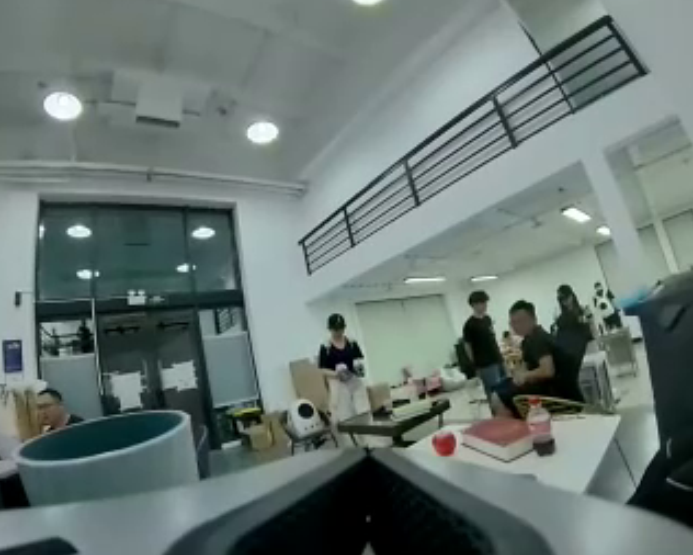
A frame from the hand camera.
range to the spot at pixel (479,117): 369.3 centimeters
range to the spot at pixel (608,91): 244.5 centimeters
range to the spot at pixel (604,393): 266.7 centimeters
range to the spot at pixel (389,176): 502.4 centimeters
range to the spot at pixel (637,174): 324.3 centimeters
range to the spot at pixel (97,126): 445.1 centimeters
